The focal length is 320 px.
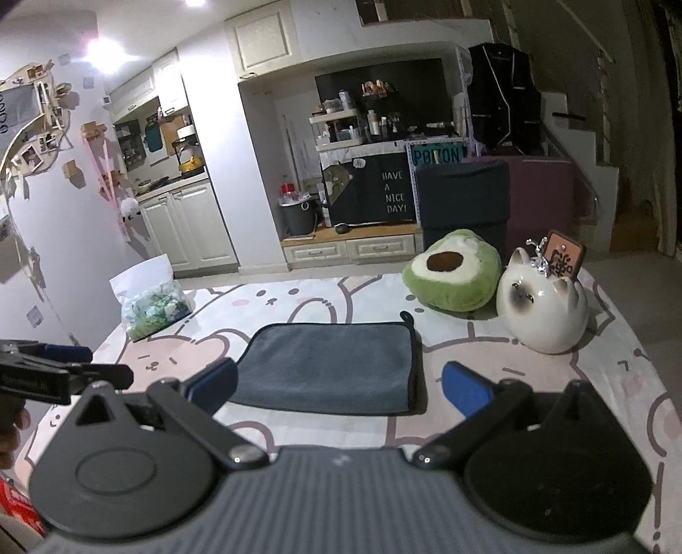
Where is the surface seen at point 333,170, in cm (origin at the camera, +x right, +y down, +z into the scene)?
(-5.1, -82.5, 208.8)

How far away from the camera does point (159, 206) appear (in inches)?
93.79

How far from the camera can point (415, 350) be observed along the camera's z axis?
18.07 inches

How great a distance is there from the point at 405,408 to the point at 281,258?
7.130 feet

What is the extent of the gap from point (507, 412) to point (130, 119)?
346.8 cm

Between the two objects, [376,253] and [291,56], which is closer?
[291,56]

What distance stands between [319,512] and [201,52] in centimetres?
248.9

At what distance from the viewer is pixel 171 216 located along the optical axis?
242.2cm

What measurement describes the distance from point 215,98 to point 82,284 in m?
1.61

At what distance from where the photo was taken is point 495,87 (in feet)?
4.66

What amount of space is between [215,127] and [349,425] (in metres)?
2.23

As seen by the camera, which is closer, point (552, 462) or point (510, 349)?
point (552, 462)

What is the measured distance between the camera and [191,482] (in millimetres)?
45

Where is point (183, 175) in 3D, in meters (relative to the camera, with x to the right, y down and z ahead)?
(-1.285, -0.933, 2.243)

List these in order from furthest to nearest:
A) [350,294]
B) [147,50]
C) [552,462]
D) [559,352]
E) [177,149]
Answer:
1. [177,149]
2. [147,50]
3. [350,294]
4. [559,352]
5. [552,462]

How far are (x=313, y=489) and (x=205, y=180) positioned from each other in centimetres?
253.9

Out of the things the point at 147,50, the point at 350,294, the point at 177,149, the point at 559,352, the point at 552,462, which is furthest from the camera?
the point at 177,149

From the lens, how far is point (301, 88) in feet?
6.85

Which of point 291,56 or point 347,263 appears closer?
point 291,56

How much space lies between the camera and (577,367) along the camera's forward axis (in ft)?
1.18

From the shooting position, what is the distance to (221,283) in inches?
98.36

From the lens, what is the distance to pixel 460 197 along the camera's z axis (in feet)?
3.68

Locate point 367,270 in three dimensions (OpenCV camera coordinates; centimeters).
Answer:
(19.1, -13.6, 222.8)
